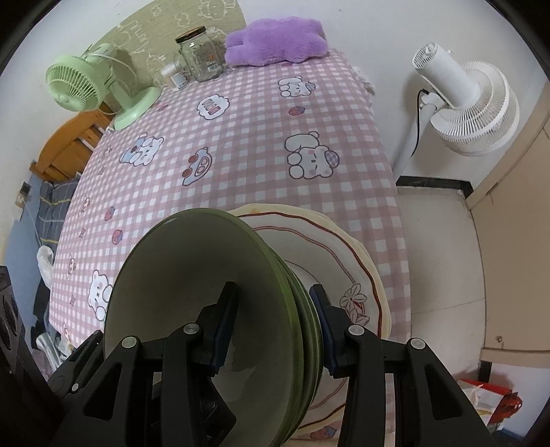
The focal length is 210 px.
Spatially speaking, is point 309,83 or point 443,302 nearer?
point 309,83

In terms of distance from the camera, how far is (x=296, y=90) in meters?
0.29

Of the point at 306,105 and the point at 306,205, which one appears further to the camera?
the point at 306,105

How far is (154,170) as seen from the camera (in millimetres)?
296

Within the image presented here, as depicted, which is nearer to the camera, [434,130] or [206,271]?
[206,271]

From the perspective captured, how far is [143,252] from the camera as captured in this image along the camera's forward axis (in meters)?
0.10

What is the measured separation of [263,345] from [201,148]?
11.13 inches

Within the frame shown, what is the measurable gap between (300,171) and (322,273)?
13.1 cm

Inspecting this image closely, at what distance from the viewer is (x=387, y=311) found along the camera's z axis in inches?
4.82

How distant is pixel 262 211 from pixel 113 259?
25.4 cm

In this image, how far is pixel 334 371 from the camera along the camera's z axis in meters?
0.07

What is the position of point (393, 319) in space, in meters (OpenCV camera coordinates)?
(0.111, 0.077, 0.162)

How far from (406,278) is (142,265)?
0.21 metres

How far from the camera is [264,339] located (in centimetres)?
10.2

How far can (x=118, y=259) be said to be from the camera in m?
0.25

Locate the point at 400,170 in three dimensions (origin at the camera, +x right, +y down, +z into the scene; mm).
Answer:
(413, -212, 578)

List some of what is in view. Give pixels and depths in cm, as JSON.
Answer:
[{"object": "cream red-lined plate", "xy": [347, 268], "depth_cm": 13.9}]

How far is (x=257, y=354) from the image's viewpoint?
0.10 meters
